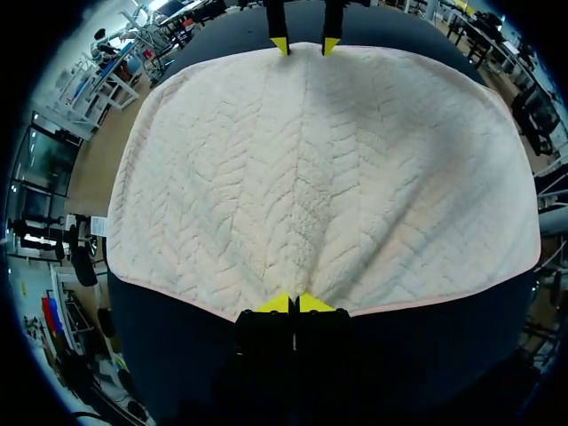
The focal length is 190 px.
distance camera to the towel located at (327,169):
0.127 meters
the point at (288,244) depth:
0.121 meters
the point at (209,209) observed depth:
0.150 meters
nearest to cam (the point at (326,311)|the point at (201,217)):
the point at (326,311)
